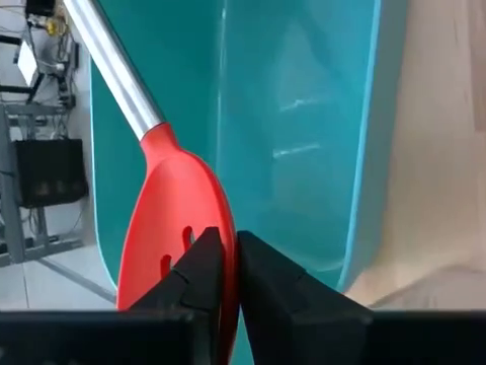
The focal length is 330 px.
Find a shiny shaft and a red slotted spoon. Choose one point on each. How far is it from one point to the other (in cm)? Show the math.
Shiny shaft: at (129, 85), depth ~ 14.0 cm
Red slotted spoon: at (182, 206), depth ~ 12.5 cm
Difference in the image plane ~ 5.6 cm
Depth difference = 14.0 - 12.5 = 1.5 cm
Total distance = sqrt(difference in the image plane**2 + depth difference**2) = sqrt(5.6**2 + 1.5**2) = 5.8 cm
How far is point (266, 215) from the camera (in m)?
0.285
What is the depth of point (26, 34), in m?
2.791
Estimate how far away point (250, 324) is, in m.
0.086
